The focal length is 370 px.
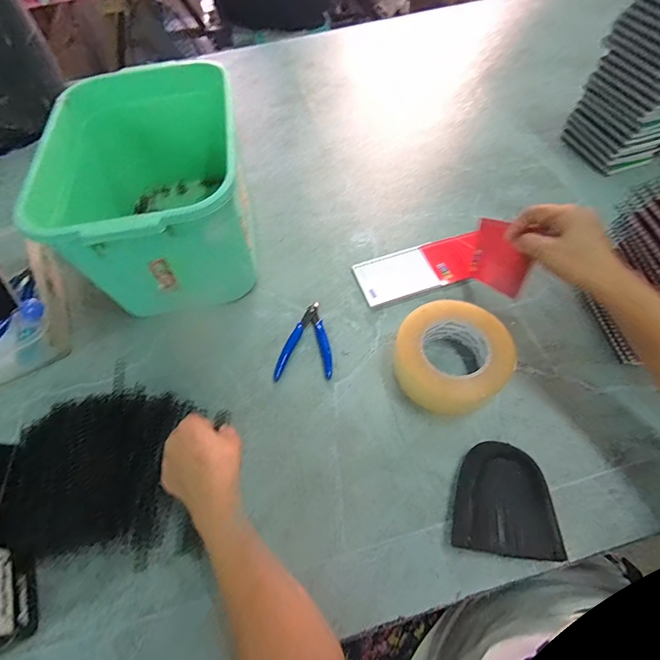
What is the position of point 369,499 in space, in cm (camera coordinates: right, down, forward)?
(4.4, 18.7, 40.8)

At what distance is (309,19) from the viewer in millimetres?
1982

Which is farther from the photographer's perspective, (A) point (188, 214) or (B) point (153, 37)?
(B) point (153, 37)

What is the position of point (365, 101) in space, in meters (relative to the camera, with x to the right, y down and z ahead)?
(0.079, -0.512, 0.829)

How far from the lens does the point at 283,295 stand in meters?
0.55

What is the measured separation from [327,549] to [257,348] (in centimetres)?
25.7

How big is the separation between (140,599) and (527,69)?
4.057 ft

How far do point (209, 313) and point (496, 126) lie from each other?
2.233ft

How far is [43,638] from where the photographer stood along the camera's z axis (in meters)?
0.37

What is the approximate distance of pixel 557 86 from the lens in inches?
32.70

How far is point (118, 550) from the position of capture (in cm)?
38.8

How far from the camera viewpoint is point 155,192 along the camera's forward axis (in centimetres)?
68.8

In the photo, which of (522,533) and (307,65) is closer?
(522,533)

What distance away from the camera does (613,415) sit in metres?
0.43

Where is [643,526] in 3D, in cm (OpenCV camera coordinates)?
(31.7, 19.8, 37.3)

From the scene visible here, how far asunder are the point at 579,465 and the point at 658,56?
0.59 meters

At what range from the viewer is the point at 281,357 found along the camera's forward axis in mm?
499

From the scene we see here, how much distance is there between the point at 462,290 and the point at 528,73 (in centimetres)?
72.0

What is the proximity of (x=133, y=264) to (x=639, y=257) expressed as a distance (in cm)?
57.7

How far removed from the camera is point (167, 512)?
0.41m

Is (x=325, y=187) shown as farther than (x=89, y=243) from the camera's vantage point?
Yes

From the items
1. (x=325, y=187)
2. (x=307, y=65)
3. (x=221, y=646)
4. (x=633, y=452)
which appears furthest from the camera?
(x=307, y=65)

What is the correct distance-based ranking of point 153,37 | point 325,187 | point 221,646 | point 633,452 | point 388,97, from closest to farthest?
point 221,646 → point 633,452 → point 325,187 → point 388,97 → point 153,37
